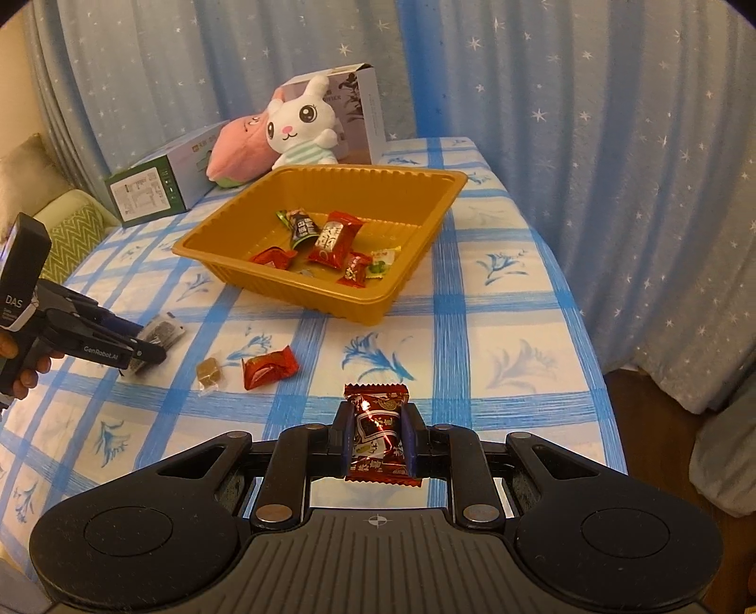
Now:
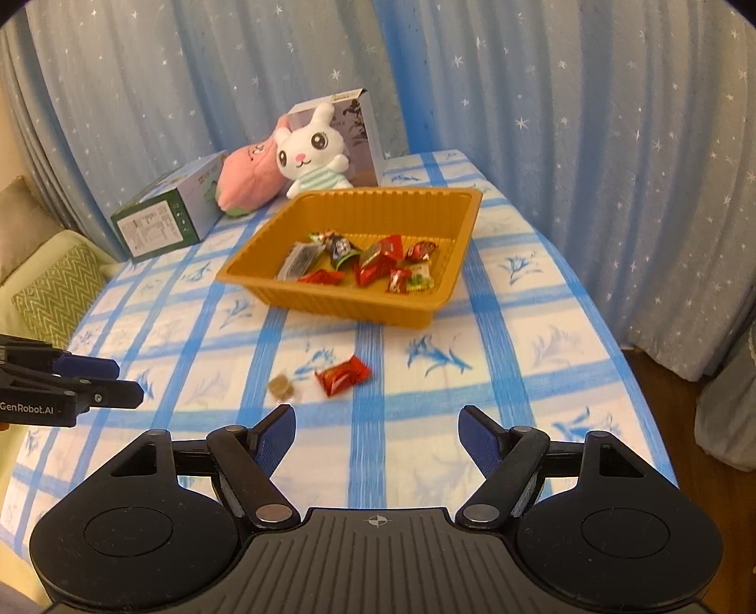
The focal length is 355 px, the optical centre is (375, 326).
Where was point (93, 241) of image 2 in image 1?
[102, 202]
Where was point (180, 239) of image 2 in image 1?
[167, 206]
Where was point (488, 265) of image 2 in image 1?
[465, 260]
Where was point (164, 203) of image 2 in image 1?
[154, 170]
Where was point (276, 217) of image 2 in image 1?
[248, 190]
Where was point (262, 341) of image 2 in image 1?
[209, 320]
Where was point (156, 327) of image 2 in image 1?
[124, 293]
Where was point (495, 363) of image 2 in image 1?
[443, 378]
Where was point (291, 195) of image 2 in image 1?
[274, 168]
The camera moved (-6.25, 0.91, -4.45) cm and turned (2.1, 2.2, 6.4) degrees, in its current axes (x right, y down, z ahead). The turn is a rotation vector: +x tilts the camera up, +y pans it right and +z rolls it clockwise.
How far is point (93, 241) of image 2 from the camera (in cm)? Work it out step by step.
Same point in image 1: (102, 202)
Lens distortion: too large to triangulate
Depth ≈ 119.2 cm
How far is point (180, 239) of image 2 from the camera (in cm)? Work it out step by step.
Same point in image 1: (167, 206)
Lens distortion: too large to triangulate
Depth ≈ 62.0 cm
